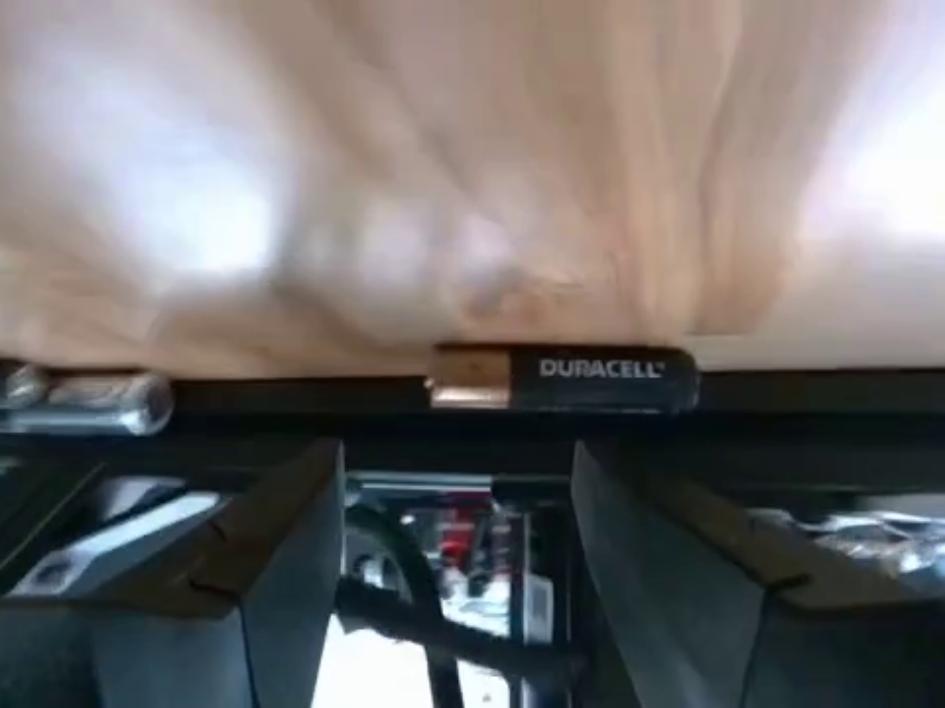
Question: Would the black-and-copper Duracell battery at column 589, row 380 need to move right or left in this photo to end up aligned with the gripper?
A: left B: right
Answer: A: left

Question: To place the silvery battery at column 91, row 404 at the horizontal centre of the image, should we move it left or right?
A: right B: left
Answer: A: right

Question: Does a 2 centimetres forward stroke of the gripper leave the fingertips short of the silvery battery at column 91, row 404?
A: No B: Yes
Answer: B: Yes

